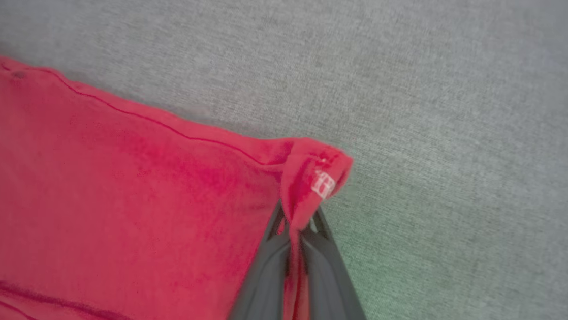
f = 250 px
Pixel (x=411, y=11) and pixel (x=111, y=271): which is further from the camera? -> Pixel (x=411, y=11)
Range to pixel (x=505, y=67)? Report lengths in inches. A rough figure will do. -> About 6 inches
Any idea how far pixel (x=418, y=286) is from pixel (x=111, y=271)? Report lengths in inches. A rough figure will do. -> About 6 inches
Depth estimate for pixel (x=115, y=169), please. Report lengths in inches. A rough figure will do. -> About 5 inches
